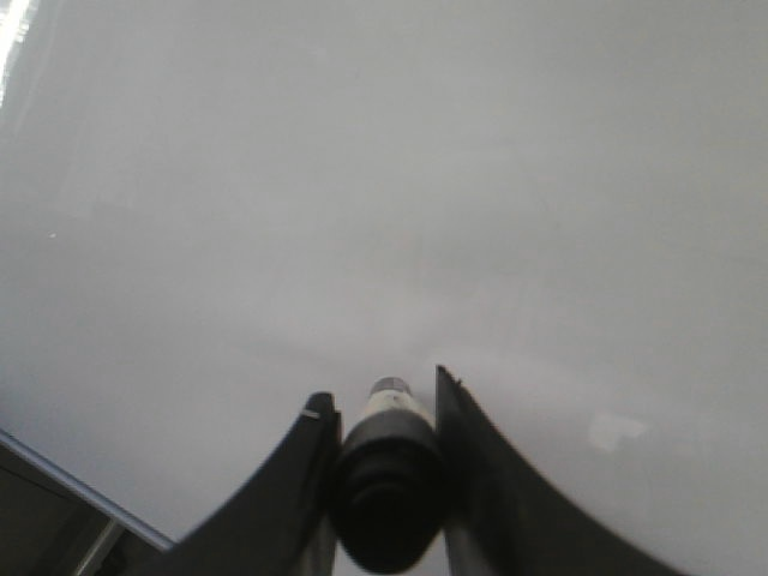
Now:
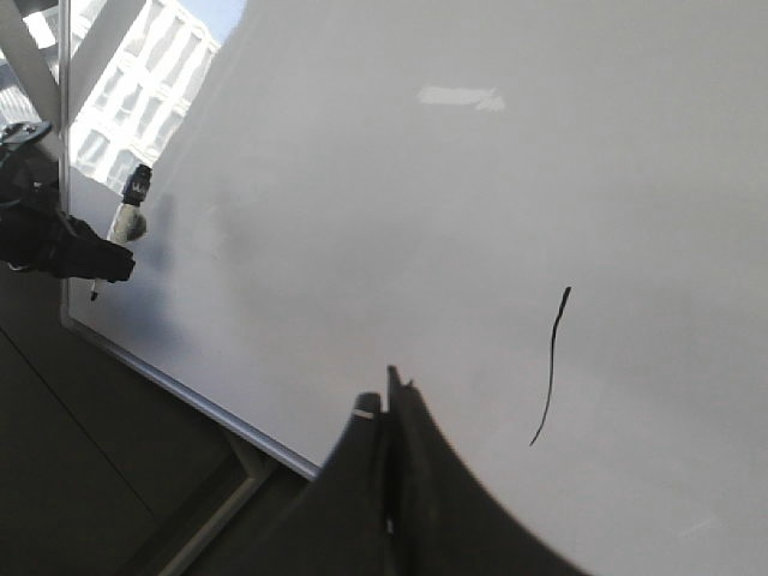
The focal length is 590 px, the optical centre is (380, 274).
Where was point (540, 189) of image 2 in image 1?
[379, 219]
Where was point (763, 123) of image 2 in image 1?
[740, 125]
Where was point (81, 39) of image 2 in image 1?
out of view
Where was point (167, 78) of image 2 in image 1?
out of view
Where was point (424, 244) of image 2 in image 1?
[233, 288]
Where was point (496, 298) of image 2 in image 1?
[340, 372]
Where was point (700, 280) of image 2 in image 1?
[631, 379]
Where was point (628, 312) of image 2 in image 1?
[525, 413]
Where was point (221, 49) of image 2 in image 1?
out of view
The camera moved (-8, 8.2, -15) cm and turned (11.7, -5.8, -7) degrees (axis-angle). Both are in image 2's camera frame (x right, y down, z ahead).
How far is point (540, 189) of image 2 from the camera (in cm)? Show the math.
Match in image 1: (379, 219)
Lens distortion: small
Corrected for the turn = (379, 219) rotated by (-11.7, 5.8, 7) degrees = (438, 344)
Disparity in y = 344 − 189 = 155 px
Pixels from centre = 344 − 274 = 70 px
Depth = (focal length × move down − pixels from centre × move ahead) / disparity = (590 × 8.2 − 70 × (-15)) / 155 = (4838 − (-1050)) / 155 = 5888 / 155 = 38.0 cm
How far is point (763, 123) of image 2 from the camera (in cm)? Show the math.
Match in image 1: (740, 125)
Lens distortion: small
Corrected for the turn = (740, 125) rotated by (-11.7, 5.8, 7) degrees = (827, 293)
Disparity in y = 293 − 123 = 170 px
Pixels from centre = 293 − 274 = 19 px
Depth = (focal length × move down − pixels from centre × move ahead) / disparity = (590 × 8.2 − 19 × (-15)) / 170 = (4838 − (-285)) / 170 = 5123 / 170 = 30.1 cm
